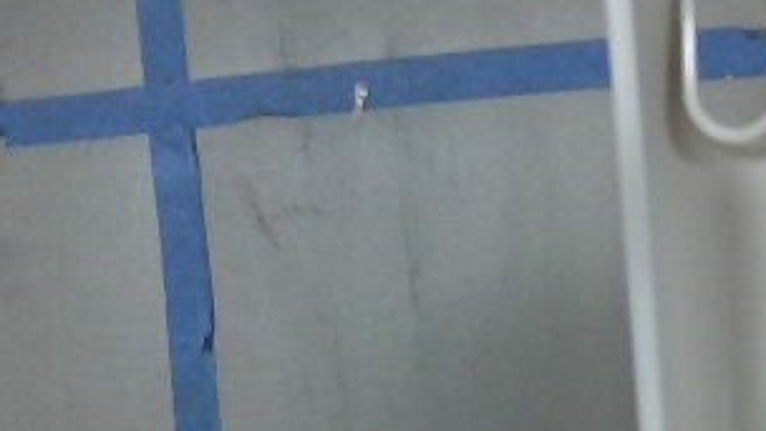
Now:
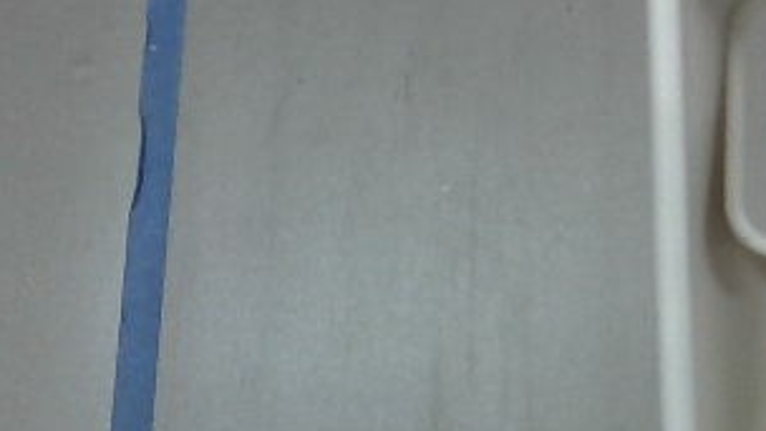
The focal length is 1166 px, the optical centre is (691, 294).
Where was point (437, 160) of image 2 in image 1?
out of view
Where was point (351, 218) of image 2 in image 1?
out of view
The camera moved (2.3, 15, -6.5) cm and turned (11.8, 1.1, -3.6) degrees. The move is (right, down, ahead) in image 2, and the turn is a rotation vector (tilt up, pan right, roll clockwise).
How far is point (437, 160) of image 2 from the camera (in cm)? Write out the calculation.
Same point in image 1: out of view, so can't triangulate
Estimated depth ≈ 28.6 cm
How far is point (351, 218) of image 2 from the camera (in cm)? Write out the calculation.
Same point in image 1: out of view, so can't triangulate
Estimated depth ≈ 28.5 cm
